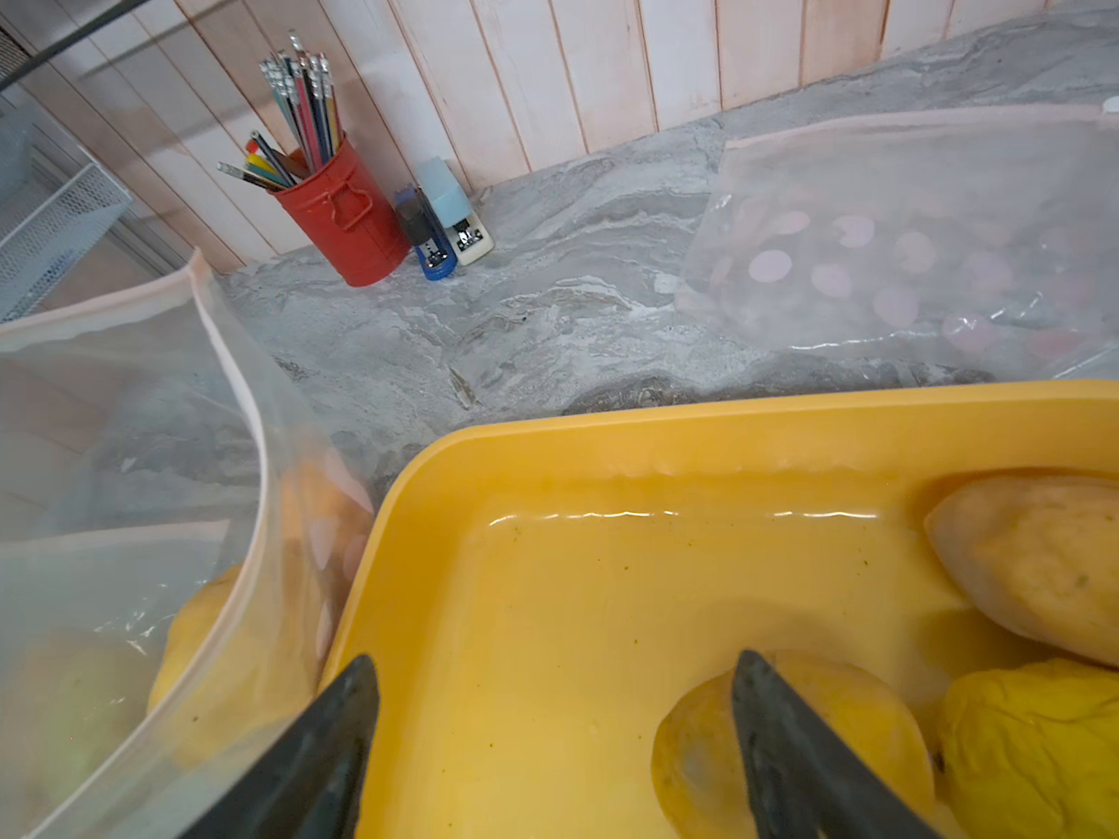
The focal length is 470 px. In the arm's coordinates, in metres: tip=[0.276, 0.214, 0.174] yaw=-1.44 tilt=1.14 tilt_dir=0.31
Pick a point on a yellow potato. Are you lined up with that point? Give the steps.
Yellow potato: pixel (699, 756)
Spot straight below the gripper: (666, 733)
Error right in the picture ≈ 0.012 m
Error up in the picture ≈ -0.007 m
Picture right, in the arm's axes = (cos(yaw), sin(yaw)) = (cos(-1.44), sin(-1.44)) = (0.130, -0.991)
Picture up, in the arm's axes = (-sin(yaw), cos(yaw)) = (0.991, 0.130)
Move = error right × picture right + error up × picture up = 0.012 × (0.130, -0.991) + (-0.007) × (0.991, 0.130) = (-0.005, -0.013) m
Goal = tip + move = (0.276, 0.214) + (-0.005, -0.013) = (0.271, 0.201) m
Length of the move = √((-0.005)² + (-0.013)²) = 0.014 m
Lined up (within 0.02 m)? 0.014 < 0.02, so yes
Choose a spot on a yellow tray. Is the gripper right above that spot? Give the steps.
Yellow tray: pixel (785, 428)
Spot straight below the gripper: (666, 733)
Error right in the picture ≈ 0.071 m
Error up in the picture ≈ 0.112 m
Picture right, in the arm's axes = (cos(yaw), sin(yaw)) = (cos(-1.44), sin(-1.44)) = (0.130, -0.991)
Picture up, in the arm's axes = (-sin(yaw), cos(yaw)) = (0.991, 0.130)
Move = error right × picture right + error up × picture up = 0.071 × (0.130, -0.991) + 0.112 × (0.991, 0.130) = (0.120, -0.056) m
Goal = tip + move = (0.276, 0.214) + (0.120, -0.056) = (0.396, 0.158) m
Length of the move = √(0.120² + (-0.056)²) = 0.132 m
Lined up (within 0.02 m)? 0.132 ≥ 0.02, so no
